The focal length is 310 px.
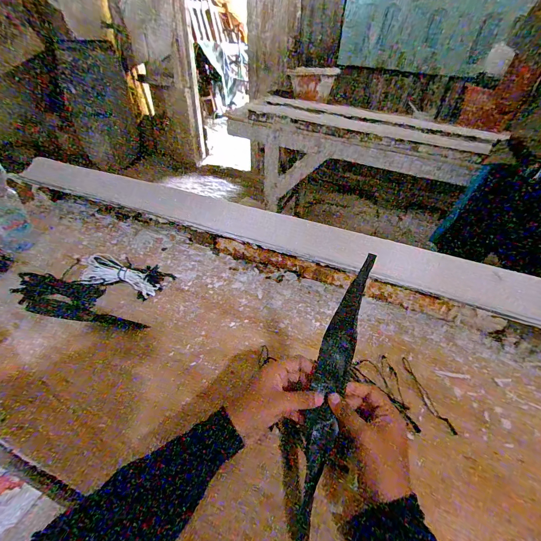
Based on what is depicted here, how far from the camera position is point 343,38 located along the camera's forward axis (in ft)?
6.58

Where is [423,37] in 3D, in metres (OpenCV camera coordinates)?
(0.917, -1.396, 1.838)

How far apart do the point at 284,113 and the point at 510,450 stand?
1379 mm

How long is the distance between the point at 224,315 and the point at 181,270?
0.15 metres

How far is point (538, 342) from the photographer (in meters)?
0.51

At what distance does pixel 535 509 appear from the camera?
0.35 m

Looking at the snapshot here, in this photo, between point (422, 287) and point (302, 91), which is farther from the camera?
point (302, 91)

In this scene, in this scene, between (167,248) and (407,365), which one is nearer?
(407,365)

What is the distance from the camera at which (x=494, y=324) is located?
1.725 ft

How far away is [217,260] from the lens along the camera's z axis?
655mm

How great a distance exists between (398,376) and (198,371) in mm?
301

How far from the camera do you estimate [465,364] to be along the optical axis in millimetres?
489

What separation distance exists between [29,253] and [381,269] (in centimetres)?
71.4

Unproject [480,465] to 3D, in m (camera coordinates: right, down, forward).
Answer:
(0.263, 0.244, 0.385)

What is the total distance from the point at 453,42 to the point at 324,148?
1144mm

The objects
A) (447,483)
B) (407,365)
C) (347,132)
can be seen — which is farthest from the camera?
(347,132)

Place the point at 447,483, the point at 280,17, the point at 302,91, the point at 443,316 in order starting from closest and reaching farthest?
the point at 447,483 → the point at 443,316 → the point at 302,91 → the point at 280,17

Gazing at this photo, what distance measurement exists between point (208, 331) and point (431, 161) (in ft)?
3.87

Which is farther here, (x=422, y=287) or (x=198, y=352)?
(x=422, y=287)

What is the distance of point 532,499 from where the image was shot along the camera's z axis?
36.0 cm

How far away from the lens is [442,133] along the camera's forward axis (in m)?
1.28

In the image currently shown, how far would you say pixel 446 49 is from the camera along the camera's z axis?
178.9cm

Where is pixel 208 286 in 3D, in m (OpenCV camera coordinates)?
(-0.120, 0.032, 0.597)
